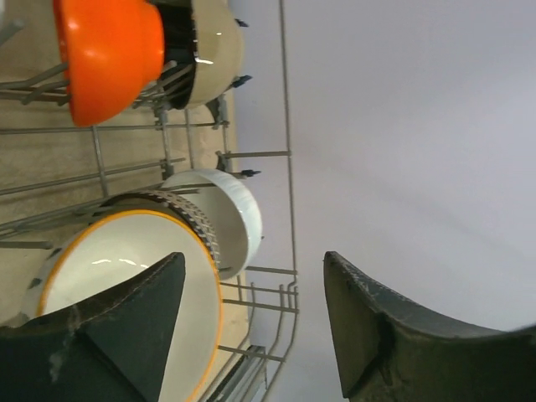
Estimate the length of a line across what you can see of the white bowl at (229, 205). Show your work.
Physical size ≈ 10.2 cm
Opposite edges: (193, 170), (251, 260)
Apparent size = √((251 - 193)² + (260 - 170)²) = 107 px
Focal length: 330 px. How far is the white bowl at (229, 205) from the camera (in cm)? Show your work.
Depth = focal length · physical size / apparent size = 330 · 10.2 / 107 = 31.5 cm
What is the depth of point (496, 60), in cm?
47.5
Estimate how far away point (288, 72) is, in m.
0.59
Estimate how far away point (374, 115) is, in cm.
54.5
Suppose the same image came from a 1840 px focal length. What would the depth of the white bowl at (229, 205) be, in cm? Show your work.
Depth = focal length · physical size / apparent size = 1840 · 10.2 / 107 = 175.4 cm
